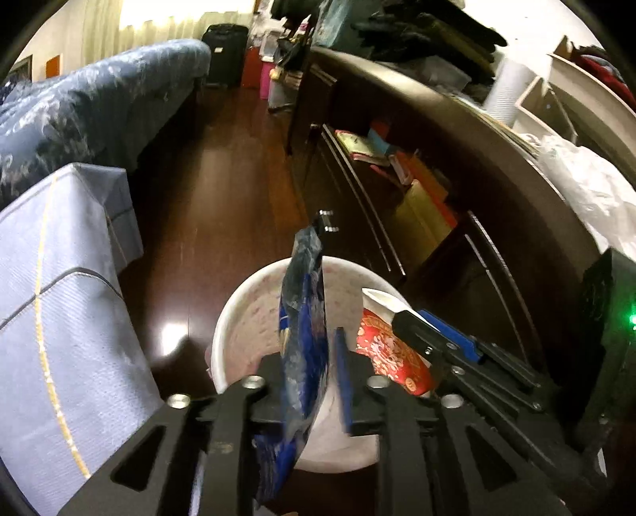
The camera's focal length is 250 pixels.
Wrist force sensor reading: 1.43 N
**Find the depth of the bin at column 239, row 313.**
In this image, the depth of the bin at column 239, row 313 is roughly 8.9 inches.

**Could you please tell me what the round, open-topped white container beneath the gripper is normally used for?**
Holding rubbish

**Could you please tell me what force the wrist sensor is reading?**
1.43 N

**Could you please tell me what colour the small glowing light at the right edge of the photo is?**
Green

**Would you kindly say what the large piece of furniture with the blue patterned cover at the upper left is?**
A bed

